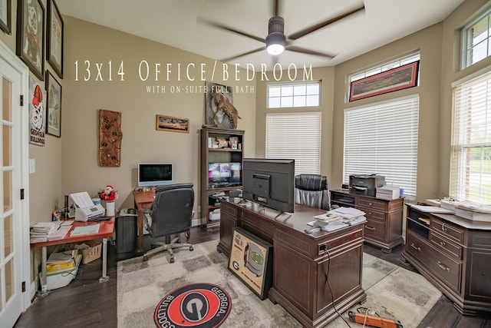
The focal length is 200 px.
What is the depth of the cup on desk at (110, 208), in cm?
283.0
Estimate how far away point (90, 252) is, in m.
2.680
